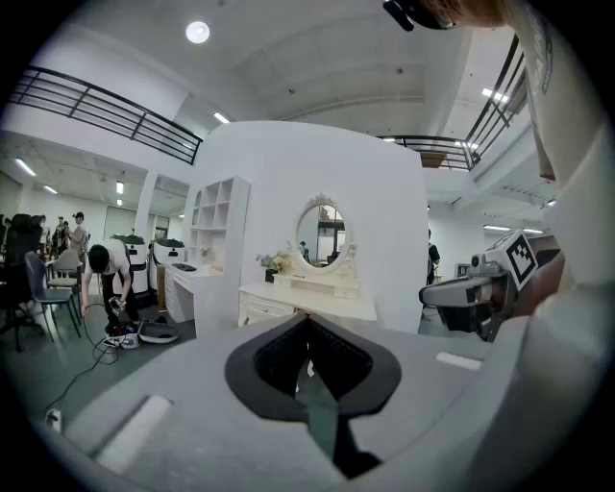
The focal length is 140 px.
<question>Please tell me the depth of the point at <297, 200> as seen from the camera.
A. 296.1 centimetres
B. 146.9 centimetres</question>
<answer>B</answer>
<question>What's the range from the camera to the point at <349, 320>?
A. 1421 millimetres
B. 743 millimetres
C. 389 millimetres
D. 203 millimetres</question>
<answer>B</answer>
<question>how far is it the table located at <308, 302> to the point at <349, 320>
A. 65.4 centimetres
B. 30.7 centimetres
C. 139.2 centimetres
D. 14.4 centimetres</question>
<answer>B</answer>
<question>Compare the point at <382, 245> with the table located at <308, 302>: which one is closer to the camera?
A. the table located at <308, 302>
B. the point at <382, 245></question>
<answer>A</answer>
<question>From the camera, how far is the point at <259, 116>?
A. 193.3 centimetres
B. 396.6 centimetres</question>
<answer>B</answer>
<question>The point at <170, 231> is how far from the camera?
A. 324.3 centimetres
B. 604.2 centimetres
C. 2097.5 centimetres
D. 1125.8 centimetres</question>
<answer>A</answer>
